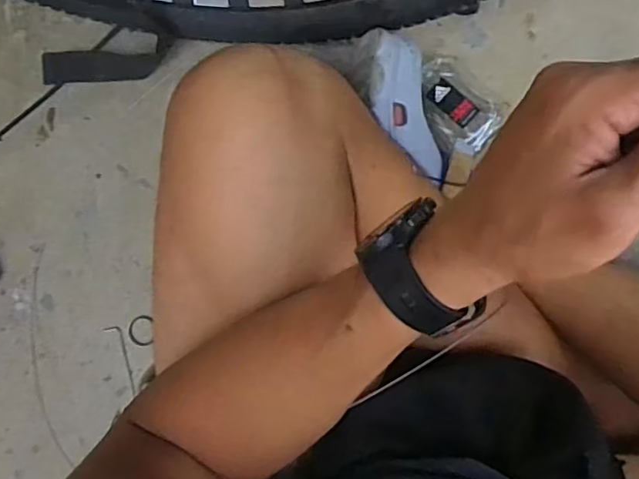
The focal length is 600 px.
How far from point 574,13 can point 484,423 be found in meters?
0.421

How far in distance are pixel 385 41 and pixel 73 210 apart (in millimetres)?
404

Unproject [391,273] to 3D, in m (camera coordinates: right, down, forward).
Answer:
(0.035, 0.017, 0.299)

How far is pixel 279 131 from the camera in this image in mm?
388

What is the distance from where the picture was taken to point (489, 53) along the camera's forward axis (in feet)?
2.076

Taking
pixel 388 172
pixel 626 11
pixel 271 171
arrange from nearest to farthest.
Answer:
pixel 271 171, pixel 388 172, pixel 626 11

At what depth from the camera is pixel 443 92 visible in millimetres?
603

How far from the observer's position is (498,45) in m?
0.631

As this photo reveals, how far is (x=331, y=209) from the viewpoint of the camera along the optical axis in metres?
0.412

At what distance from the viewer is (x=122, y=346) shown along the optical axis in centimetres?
66.5

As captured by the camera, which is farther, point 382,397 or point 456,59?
point 456,59

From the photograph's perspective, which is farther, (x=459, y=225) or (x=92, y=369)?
(x=92, y=369)

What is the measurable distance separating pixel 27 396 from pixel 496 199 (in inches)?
24.60

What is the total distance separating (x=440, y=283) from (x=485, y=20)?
433 mm

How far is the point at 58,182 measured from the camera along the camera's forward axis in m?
0.696

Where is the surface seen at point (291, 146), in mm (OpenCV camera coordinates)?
(-18, -61, 392)

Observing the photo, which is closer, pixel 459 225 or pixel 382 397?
pixel 459 225

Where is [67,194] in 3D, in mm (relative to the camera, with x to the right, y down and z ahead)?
(-296, -53, 690)

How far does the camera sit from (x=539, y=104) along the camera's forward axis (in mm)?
266

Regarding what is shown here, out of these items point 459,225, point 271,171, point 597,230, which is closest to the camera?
point 597,230

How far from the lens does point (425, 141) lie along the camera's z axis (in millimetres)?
544

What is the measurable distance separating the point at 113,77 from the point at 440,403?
480mm

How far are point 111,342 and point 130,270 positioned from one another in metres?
0.084
